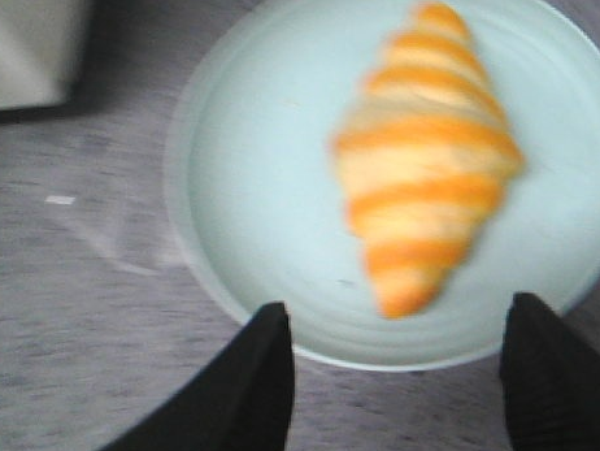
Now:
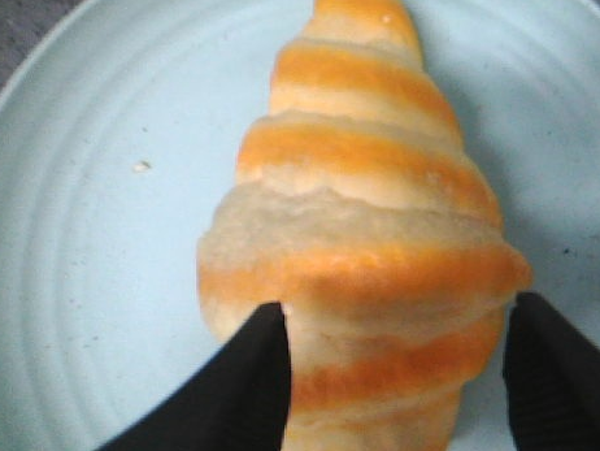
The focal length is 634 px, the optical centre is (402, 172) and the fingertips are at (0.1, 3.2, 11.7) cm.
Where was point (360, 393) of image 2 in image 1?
[424, 197]
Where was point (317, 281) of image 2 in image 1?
[410, 134]
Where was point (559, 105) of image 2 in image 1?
[551, 88]
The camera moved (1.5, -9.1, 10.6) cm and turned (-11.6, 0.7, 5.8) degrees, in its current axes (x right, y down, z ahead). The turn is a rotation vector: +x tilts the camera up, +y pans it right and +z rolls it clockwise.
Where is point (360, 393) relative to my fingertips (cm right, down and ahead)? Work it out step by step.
Match in image 1: (424, 197)
Lens distortion: small
With the camera's turn undone = (424, 197) rotated by (11.6, -0.7, -5.8) degrees = (412, 66)
Parallax in y = 66 - 393 = -327 px
Pixels from centre = 66 - 172 = -106 px
Depth = (focal length * move down - pixels from centre * move ahead) / parallax = (634 * (-9.1) - (-106) * 10.6) / (-327) = (-5769.4 - (-1123.6)) / (-327) = -4645.8 / (-327) = 14.2 cm
Right of the camera = (x - centre x) * depth / focal length = (360 - 402) * 14.2 / 634 = -0.9 cm
Down from the camera = (y - centre y) * depth / focal length = (393 - 172) * 14.2 / 634 = 4.9 cm
Offset = (right, down, depth) - fingertips = (-0.9, 4.9, 14.2) - (0.1, 3.2, 11.7) = (-1.0, 1.7, 2.5) cm
Between the fingers? no
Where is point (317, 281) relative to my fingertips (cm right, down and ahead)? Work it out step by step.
Match in image 1: (410, 134)
Lens distortion: small
With the camera's turn undone = (410, 134) rotated by (11.6, -0.7, -5.8) degrees = (392, 2)
Parallax in y = 2 - 281 = -279 px
Pixels from centre = 2 - 172 = -170 px
Depth = (focal length * move down - pixels from centre * move ahead) / parallax = (634 * (-9.1) - (-170) * 10.6) / (-279) = (-5769.4 - (-1802)) / (-279) = -3967.4 / (-279) = 14.2 cm
Right of the camera = (x - centre x) * depth / focal length = (317 - 402) * 14.2 / 634 = -1.9 cm
Down from the camera = (y - centre y) * depth / focal length = (281 - 172) * 14.2 / 634 = 2.4 cm
Offset = (right, down, depth) - fingertips = (-1.9, 2.4, 14.2) - (0.1, 3.2, 11.7) = (-2.0, -0.8, 2.5) cm
Between the fingers? no
